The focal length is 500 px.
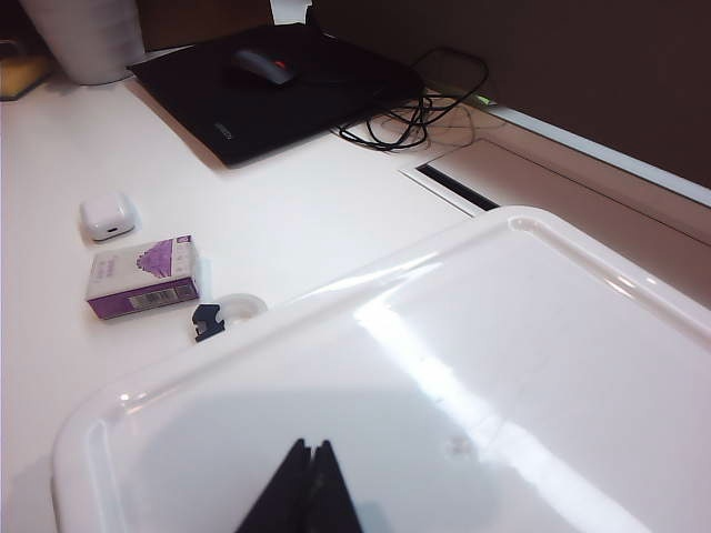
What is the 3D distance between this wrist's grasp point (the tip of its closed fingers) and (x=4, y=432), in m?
0.337

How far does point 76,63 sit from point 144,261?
588mm

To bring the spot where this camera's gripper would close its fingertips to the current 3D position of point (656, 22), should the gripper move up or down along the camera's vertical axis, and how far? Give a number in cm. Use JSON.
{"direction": "up", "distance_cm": 21.7}

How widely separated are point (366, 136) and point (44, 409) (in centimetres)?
45.7

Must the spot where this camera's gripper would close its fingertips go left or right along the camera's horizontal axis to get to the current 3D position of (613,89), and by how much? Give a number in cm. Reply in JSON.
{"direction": "right", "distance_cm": 22.2}

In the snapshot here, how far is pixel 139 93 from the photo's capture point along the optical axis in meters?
0.859

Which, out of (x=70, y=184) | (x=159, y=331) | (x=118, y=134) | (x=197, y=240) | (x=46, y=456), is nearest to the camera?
(x=46, y=456)

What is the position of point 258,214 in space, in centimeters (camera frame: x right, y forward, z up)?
(-10.8, 52.5, 5.2)

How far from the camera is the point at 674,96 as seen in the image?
38.9cm

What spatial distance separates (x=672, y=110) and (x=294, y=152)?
1.326ft

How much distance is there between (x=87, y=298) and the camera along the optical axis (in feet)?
1.285

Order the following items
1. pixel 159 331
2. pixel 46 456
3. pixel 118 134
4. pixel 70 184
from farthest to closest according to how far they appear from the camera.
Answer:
pixel 118 134
pixel 70 184
pixel 159 331
pixel 46 456

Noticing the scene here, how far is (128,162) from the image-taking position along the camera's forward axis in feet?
2.130

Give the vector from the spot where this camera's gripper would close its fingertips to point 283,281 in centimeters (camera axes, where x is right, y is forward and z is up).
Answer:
(-5.9, 34.0, 2.3)

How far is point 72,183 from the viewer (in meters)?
0.613

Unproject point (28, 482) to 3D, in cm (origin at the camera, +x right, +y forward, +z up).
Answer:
(-20.1, 30.4, -13.1)

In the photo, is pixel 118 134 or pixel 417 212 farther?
pixel 118 134

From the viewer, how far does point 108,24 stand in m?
0.798

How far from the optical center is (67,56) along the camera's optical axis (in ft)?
2.670

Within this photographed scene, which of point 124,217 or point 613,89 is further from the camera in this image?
point 124,217

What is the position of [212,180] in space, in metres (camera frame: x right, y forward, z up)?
(-0.175, 0.592, 0.099)

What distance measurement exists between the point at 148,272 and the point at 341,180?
239 millimetres

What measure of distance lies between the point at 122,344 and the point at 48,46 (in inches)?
26.42

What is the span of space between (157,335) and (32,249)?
21.6cm

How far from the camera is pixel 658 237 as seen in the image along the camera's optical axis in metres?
0.434

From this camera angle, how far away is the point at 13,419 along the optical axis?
342 mm

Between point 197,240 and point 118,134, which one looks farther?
point 118,134
